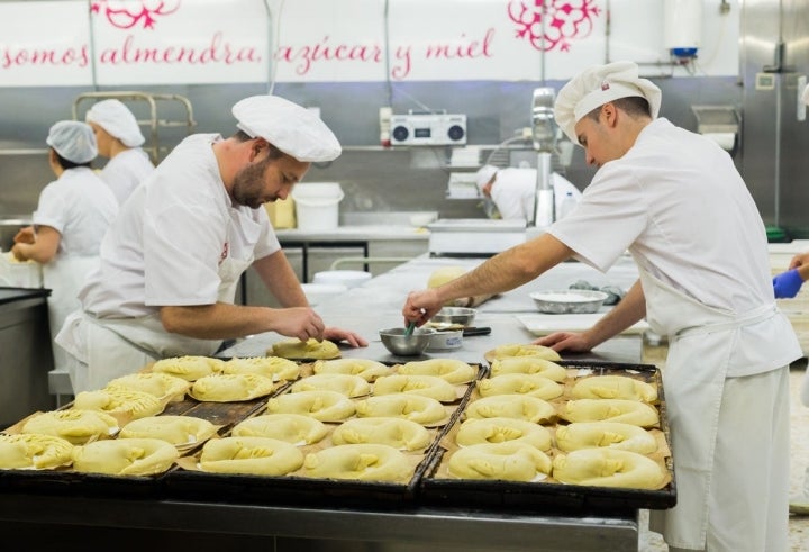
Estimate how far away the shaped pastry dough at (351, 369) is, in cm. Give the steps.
Edges: (314, 362), (389, 373)
Real size: about 19.2 cm
Apparent size = sqrt((389 - 314)^2 + (373 - 362)^2) = 76 px
Focal length: about 910 px
Distance = focal length * real size / apparent size = 910 * 19.2 / 76 = 229.9 cm
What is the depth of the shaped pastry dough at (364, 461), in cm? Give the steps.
Edges: (304, 459), (415, 465)
Real size: about 19.4 cm
Apparent size = sqrt((415 - 304)^2 + (465 - 459)^2) = 111 px
Distance = focal length * real size / apparent size = 910 * 19.4 / 111 = 159.0 cm
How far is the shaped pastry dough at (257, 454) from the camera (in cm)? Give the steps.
Edges: (201, 453), (304, 458)
Real size: about 18.3 cm
Apparent size = sqrt((304 - 201)^2 + (458 - 453)^2) = 103 px
Distance = focal length * real size / apparent size = 910 * 18.3 / 103 = 161.7 cm
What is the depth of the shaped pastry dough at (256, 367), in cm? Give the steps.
Edges: (224, 362), (299, 375)
Real size: about 19.2 cm
Apparent size = sqrt((299 - 224)^2 + (375 - 362)^2) = 76 px
Distance = focal length * real size / apparent size = 910 * 19.2 / 76 = 229.9 cm
